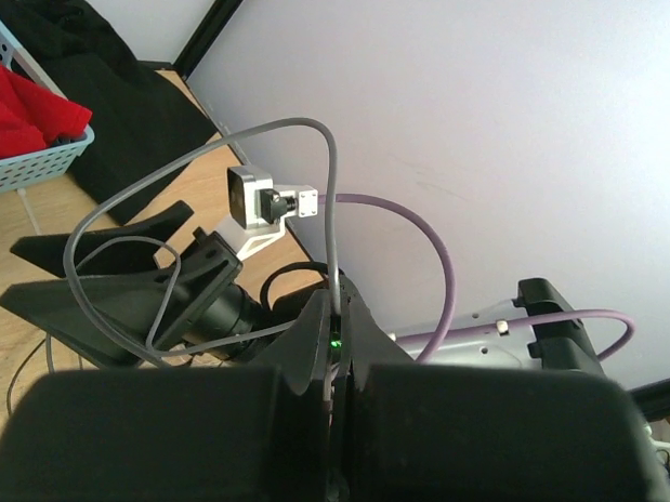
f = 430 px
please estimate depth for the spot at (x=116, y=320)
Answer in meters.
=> Maybe 0.258 meters.
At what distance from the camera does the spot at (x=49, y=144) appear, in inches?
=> That's 19.9 inches.
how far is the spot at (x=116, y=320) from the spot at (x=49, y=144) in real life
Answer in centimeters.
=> It's about 36.7 centimeters.
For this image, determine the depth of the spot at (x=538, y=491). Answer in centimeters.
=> About 2.9 centimeters.
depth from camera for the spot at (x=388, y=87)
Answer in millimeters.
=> It's about 738 millimeters away.
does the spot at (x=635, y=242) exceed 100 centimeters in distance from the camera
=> no
